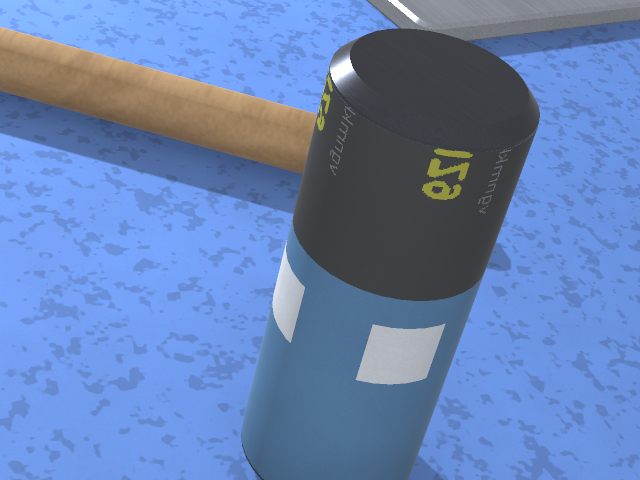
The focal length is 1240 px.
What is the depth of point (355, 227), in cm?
30.2
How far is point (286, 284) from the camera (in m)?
0.330
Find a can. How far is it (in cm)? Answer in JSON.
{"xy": [384, 253], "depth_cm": 30.2}
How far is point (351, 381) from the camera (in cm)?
32.7
